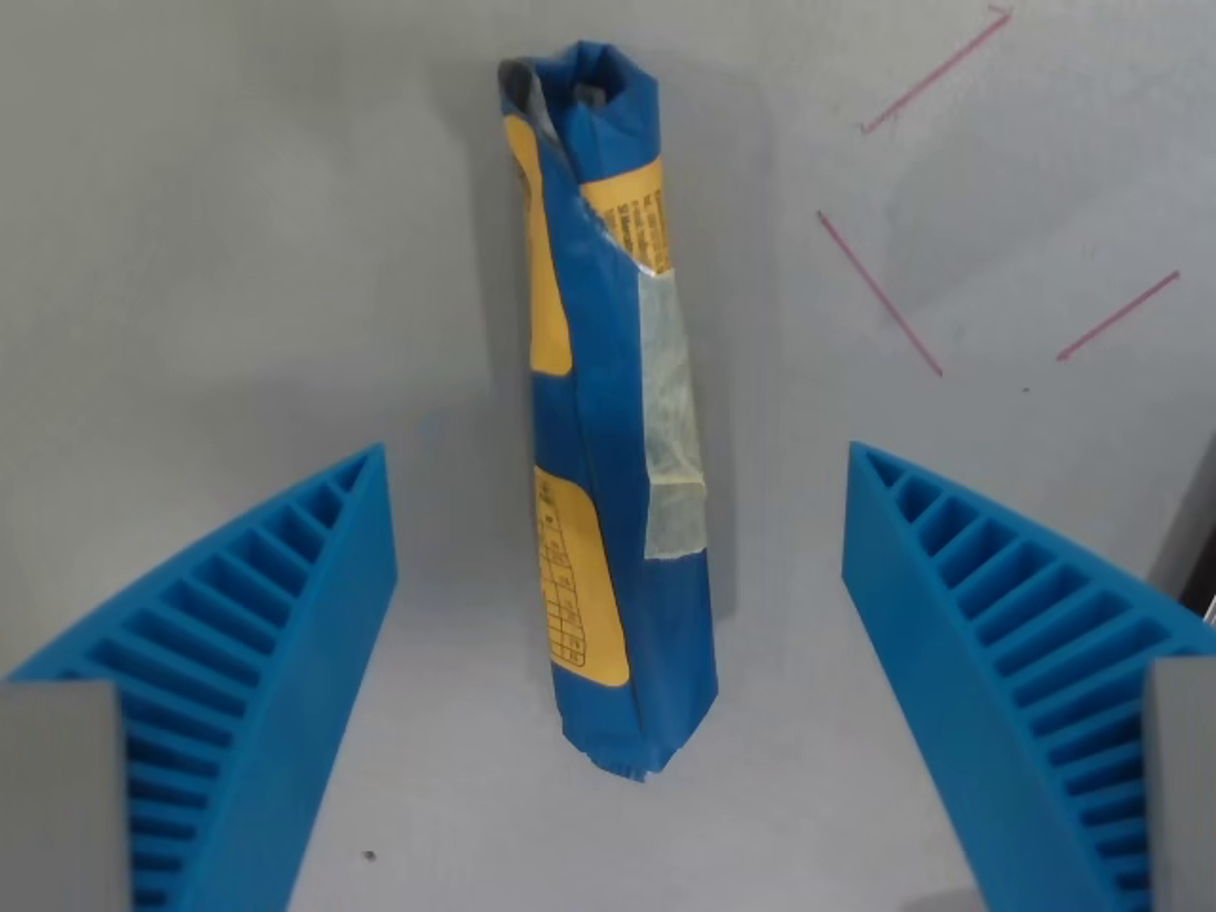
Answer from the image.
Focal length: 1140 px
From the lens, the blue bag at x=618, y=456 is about 22 cm away.
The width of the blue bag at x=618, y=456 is 3 cm.
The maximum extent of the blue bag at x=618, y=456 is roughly 15 cm.
